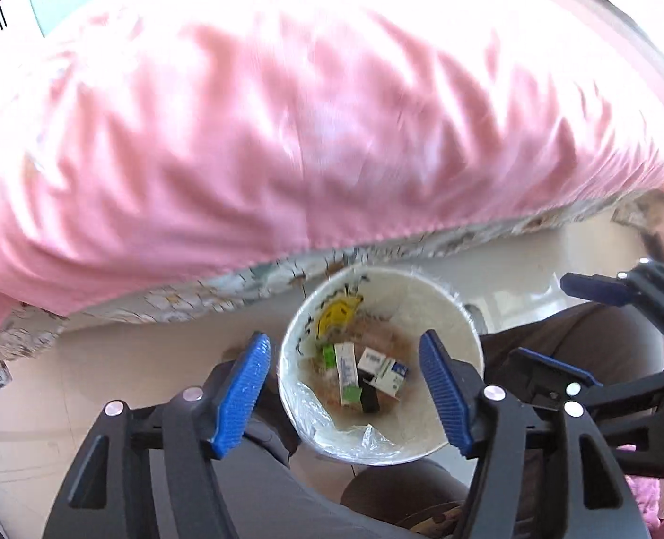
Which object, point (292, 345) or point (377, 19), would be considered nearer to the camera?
point (377, 19)

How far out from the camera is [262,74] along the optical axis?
137mm

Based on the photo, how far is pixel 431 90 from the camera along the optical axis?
6.12 inches

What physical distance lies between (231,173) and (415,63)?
0.137 meters

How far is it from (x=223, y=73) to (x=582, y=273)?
3.403 feet

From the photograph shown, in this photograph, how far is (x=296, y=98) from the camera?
14.5 cm

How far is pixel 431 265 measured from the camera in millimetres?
661

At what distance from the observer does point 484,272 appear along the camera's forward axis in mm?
662

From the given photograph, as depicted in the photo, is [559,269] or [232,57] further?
[559,269]

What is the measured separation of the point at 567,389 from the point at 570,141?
0.765 feet

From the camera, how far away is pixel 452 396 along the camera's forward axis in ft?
0.253

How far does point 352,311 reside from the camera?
456 mm

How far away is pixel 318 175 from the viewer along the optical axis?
175 millimetres

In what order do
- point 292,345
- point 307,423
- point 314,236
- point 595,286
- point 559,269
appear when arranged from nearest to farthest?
point 595,286, point 314,236, point 307,423, point 292,345, point 559,269

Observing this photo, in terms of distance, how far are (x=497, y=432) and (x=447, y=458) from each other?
643mm

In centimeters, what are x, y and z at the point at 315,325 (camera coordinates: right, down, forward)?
(-2.4, 8.2, 42.1)

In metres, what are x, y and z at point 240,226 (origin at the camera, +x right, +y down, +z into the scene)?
(-0.063, -0.029, 0.190)

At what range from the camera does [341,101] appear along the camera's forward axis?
151mm

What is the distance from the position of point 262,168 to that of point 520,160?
207mm

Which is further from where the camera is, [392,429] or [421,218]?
[392,429]

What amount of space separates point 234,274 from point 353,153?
15.6cm

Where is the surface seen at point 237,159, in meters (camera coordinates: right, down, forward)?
(-0.055, -0.063, 0.152)

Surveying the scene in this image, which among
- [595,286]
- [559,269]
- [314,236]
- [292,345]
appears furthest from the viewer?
[559,269]
